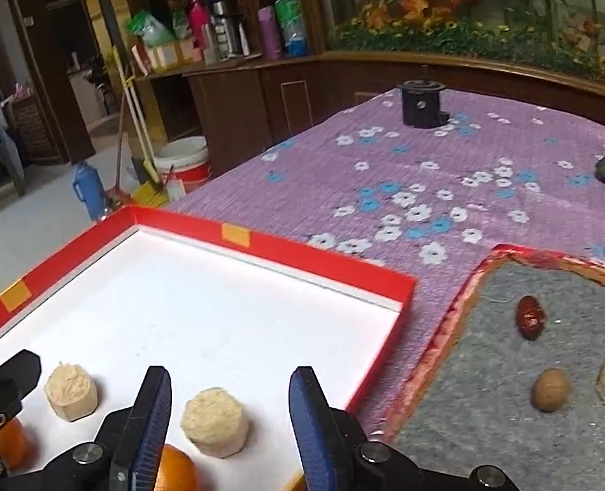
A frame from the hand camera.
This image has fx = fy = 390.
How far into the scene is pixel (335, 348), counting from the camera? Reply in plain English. I'd say 21.5 cm.
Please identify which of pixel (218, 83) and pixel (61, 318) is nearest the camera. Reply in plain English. Closer: pixel (61, 318)
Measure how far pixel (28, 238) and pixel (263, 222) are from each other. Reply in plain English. Roughly 243.3 cm.
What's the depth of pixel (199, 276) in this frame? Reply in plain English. Its depth is about 27.9 cm.
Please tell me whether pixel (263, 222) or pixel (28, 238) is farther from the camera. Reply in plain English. Pixel (28, 238) is deeper.
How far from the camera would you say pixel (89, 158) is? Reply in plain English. About 328.1 cm.
